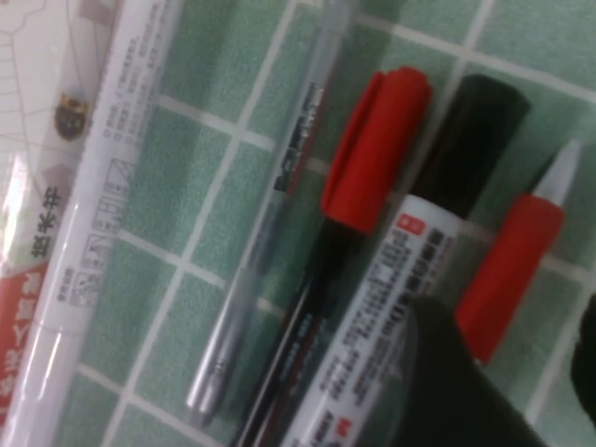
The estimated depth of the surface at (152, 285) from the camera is one hundred seventy-three millimetres.
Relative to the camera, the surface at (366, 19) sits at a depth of one hundred sixty-three millimetres.
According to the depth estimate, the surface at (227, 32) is one hundred seventy-four millimetres from the camera.
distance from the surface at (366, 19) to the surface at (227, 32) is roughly forty-two millimetres
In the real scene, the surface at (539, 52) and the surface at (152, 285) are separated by one hundred twenty-eight millimetres, point to point.
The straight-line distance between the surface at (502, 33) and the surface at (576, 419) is one hundred two millimetres.
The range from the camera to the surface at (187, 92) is one hundred seventy-four millimetres.
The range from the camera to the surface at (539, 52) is one hundred fifty millimetres.
